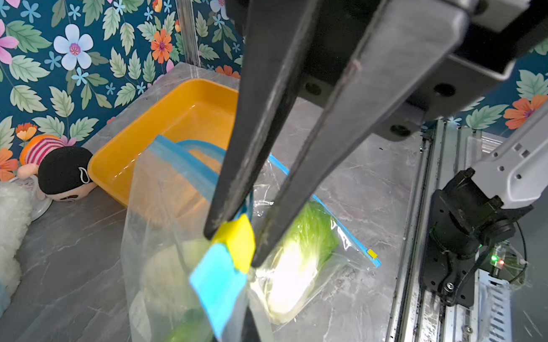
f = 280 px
Point [503, 199] lies at roughly 0.386m from the camera.
For point [16, 158] versus point [267, 339], the deeper object is point [16, 158].
The estimated distance from point [528, 234] to point [503, 199] is 0.243m.
The camera depth at point [213, 10] is 0.777m.
